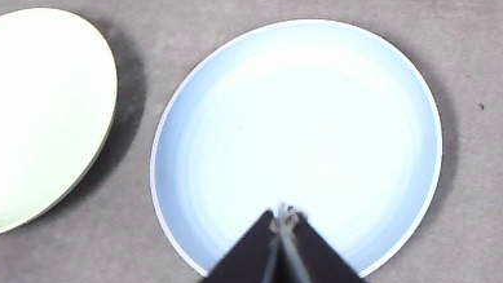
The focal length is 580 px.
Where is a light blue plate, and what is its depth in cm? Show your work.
Pixel: (309, 115)
Edge pixels: (153, 147), (441, 147)
Apparent size = 441 − 153 = 288 px
Real size ≈ 20.2 cm
Distance from the camera = focal length × real size ÷ apparent size = 580 × 20.2 ÷ 288 = 40.7 cm
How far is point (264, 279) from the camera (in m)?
0.098
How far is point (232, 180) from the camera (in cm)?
41.6
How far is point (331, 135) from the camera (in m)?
0.412
